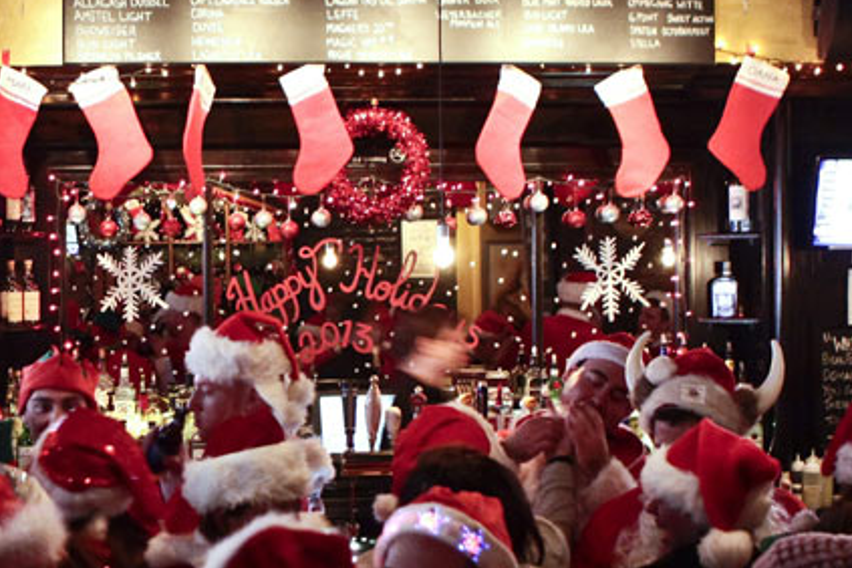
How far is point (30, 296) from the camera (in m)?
7.945
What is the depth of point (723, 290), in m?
7.934
